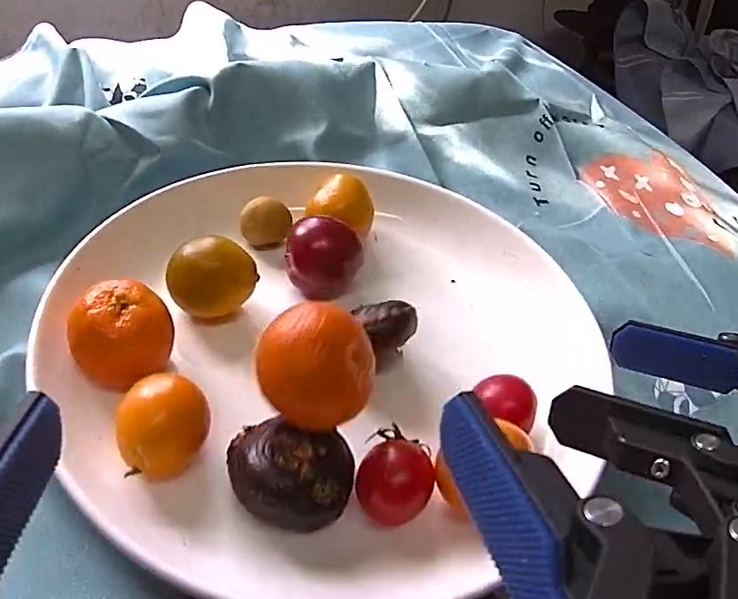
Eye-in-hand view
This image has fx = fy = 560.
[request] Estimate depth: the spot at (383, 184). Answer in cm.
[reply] 32.6
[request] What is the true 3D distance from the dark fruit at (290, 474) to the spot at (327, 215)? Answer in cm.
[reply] 15.2
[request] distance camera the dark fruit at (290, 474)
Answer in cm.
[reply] 17.9
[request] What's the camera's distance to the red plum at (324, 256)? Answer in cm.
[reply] 26.4
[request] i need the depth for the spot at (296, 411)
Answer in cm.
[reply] 18.3
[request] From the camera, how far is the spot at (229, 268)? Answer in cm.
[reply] 24.4
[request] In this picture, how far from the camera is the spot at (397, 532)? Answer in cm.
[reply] 19.4
